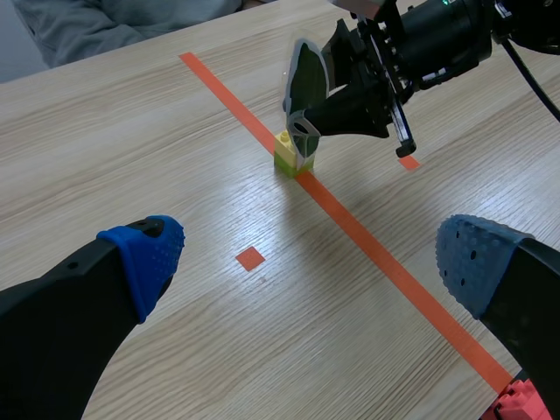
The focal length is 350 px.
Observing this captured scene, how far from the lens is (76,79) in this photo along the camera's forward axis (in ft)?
1.451

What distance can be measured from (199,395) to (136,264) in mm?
209

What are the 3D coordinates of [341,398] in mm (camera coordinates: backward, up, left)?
(-260, -138, -45)

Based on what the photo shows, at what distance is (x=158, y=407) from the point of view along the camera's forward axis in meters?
0.251

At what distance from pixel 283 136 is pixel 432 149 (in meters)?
0.185

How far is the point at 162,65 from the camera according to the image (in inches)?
18.35

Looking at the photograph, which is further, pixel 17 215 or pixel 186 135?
pixel 186 135

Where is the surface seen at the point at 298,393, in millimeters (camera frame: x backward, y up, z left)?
(-261, -135, -12)

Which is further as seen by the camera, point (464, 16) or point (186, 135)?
point (186, 135)

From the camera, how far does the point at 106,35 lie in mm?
609

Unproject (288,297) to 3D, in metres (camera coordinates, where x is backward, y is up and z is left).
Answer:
(-0.300, -0.071, -0.005)

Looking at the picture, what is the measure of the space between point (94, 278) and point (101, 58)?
49.9cm

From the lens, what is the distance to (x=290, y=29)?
20.78 inches

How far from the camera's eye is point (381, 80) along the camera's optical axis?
9.50 inches

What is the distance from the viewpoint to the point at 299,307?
297mm

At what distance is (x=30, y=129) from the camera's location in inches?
15.44

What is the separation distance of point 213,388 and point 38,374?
0.220 meters

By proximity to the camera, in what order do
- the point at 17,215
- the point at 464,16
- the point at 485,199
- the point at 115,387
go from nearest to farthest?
1. the point at 464,16
2. the point at 115,387
3. the point at 17,215
4. the point at 485,199

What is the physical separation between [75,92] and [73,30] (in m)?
0.310

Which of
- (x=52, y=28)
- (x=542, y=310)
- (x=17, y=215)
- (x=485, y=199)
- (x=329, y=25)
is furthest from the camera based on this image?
(x=52, y=28)

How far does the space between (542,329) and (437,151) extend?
1.207ft

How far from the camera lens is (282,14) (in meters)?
0.549

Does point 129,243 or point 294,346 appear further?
point 294,346
